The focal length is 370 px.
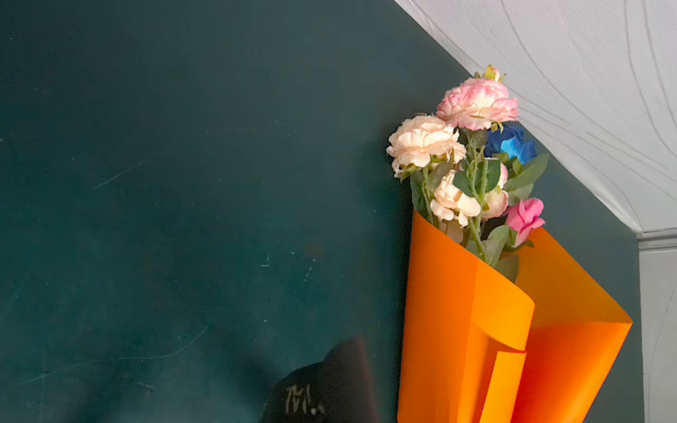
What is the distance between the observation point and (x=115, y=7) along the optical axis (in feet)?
0.843

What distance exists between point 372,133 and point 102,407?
299 millimetres

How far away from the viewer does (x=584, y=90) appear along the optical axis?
0.486 m

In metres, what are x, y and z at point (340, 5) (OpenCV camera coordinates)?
(0.002, -0.189, 0.378)

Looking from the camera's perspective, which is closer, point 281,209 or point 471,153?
point 281,209

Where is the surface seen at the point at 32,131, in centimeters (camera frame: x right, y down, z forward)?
(-17.9, -4.3, 21.8)

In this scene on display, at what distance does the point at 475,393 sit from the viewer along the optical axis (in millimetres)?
286

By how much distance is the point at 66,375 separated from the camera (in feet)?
0.676

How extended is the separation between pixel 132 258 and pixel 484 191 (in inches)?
12.78

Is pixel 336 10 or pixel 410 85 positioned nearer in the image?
pixel 336 10

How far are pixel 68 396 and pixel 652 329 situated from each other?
2.973 feet

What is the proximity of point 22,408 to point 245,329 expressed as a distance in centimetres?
12.8

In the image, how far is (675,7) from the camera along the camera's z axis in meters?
0.373

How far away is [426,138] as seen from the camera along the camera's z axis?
342 millimetres

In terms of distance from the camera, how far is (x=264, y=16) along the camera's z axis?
1.067 feet

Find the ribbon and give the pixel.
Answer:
[299,407]

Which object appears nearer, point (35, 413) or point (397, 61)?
point (35, 413)

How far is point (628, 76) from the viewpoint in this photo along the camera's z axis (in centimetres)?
45.3
